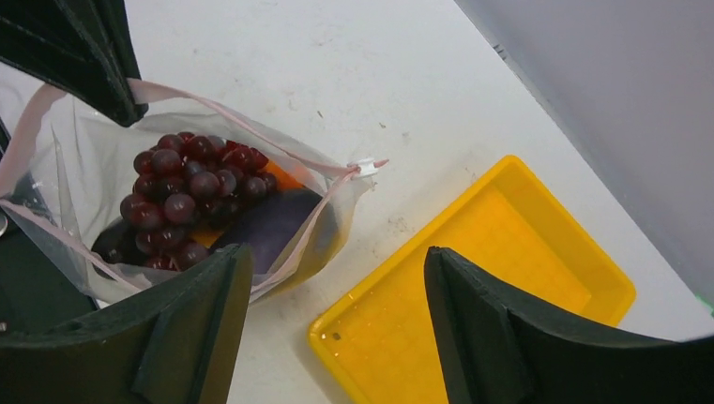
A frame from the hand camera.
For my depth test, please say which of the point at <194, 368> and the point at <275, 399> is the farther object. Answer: The point at <275, 399>.
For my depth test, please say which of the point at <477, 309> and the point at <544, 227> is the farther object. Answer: The point at <544, 227>.
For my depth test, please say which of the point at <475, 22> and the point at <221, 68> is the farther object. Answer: The point at <475, 22>.
